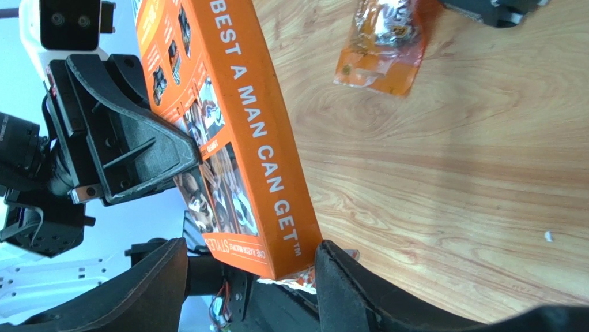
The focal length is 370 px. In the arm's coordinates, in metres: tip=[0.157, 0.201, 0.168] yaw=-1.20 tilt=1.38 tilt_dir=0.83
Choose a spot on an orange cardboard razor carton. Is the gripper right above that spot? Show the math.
Orange cardboard razor carton: at (210, 72)
Going straight down, the gripper lands at: (501, 255)
Error right in the image ≈ 0.013 m (measured in the arm's xy plane; from this camera angle, the point appears left of the landing spot)
Error up in the image ≈ 0.065 m
Image right, in the arm's axes = (cos(yaw), sin(yaw)) = (cos(-1.20), sin(-1.20)) = (0.362, -0.932)
Image up, in the arm's axes = (-sin(yaw), cos(yaw)) = (0.932, 0.362)
Move = error right × image right + error up × image up = 0.013 × (0.362, -0.932) + 0.065 × (0.932, 0.362) = (0.065, 0.011) m
New position = tip + move = (0.157, 0.201) + (0.065, 0.011) = (0.222, 0.212) m
Distance to move = √(0.065² + 0.011²) = 0.066 m
Lined up (within 0.02 m)? 0.066 ≥ 0.02, so no
